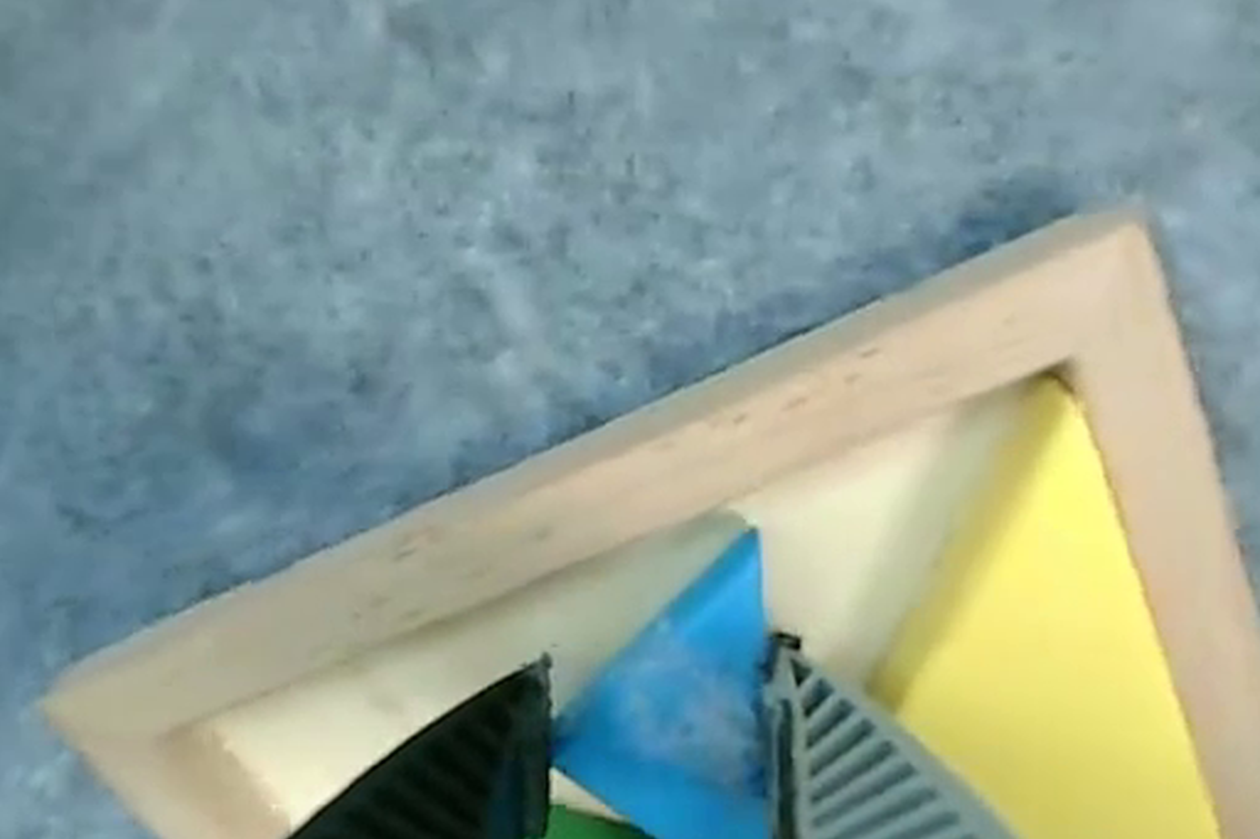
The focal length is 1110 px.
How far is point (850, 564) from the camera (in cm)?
11.7
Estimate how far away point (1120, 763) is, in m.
0.12
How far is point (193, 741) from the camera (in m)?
0.13
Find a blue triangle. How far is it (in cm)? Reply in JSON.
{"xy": [658, 736], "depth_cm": 11.8}
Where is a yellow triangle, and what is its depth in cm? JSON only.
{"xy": [1029, 670], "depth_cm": 11.3}
